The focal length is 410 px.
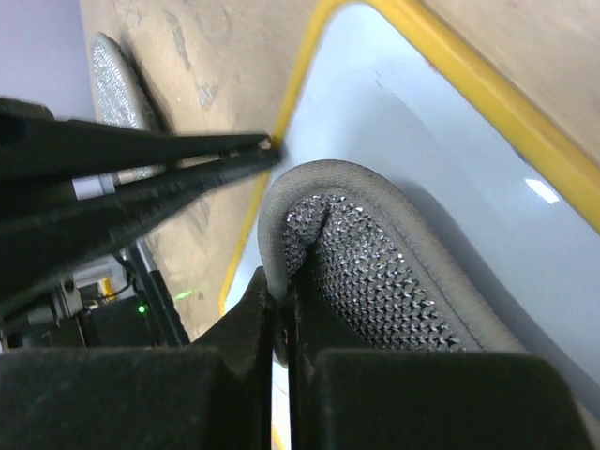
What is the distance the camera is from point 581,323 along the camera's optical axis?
0.248 ft

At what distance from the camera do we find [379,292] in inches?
4.15

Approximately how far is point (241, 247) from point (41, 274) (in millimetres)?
118

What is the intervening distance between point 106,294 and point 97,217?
0.371 m

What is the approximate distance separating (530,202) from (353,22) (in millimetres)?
61

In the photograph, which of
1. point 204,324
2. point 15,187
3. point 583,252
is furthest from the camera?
point 204,324

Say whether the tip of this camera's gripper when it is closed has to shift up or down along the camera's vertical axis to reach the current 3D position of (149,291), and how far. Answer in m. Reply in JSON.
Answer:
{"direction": "down", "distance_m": 0.042}

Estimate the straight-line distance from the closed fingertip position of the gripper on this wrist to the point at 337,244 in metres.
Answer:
0.046

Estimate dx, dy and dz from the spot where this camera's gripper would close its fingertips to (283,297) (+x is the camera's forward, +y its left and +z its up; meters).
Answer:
(-0.038, -0.003, 0.009)

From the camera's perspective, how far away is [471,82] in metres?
0.082

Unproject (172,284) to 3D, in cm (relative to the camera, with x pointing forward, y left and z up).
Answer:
(36.9, 11.8, -5.5)

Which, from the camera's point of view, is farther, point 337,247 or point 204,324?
point 204,324

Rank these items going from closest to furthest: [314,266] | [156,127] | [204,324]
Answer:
[314,266], [156,127], [204,324]

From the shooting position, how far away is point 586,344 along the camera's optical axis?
0.076 meters

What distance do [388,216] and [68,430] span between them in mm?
79

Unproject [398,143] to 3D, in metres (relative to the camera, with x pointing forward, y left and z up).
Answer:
(0.101, -0.024, 0.020)

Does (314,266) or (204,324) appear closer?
(314,266)

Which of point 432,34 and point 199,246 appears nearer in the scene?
point 432,34

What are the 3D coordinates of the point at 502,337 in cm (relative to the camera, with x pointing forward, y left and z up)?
(8.3, -4.1, -2.3)

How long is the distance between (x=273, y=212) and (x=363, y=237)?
0.080 ft

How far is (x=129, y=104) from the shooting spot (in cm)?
26.2

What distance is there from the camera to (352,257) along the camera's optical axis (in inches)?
4.30

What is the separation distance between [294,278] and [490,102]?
71mm

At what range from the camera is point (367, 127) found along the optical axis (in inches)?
4.28

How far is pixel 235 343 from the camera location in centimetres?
7.7

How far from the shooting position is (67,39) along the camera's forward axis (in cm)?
46.3

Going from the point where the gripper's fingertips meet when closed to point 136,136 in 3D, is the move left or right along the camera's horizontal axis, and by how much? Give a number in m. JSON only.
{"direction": "left", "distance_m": 0.036}
